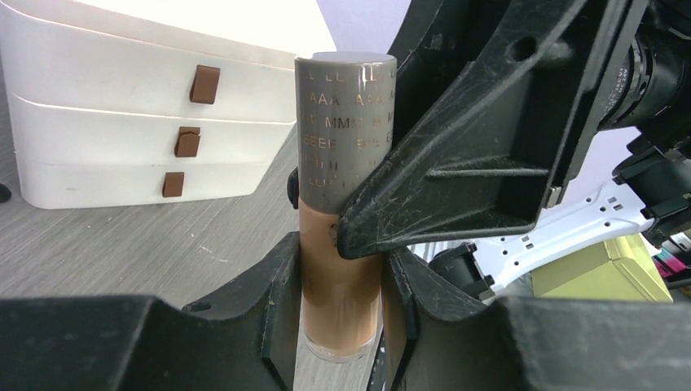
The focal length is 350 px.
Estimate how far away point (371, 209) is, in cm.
11.0
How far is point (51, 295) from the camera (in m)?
0.331
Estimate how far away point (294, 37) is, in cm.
35.5
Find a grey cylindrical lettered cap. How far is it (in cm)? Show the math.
Location: (320, 204)
Edge pixels: (298, 132), (391, 132)
Span in pixels = 391 − 298 = 93 px
Physical span ≈ 2.8 cm
Depth = focal length × physical span ÷ span in pixels = 350 × 2.8 ÷ 93 = 10.5 cm
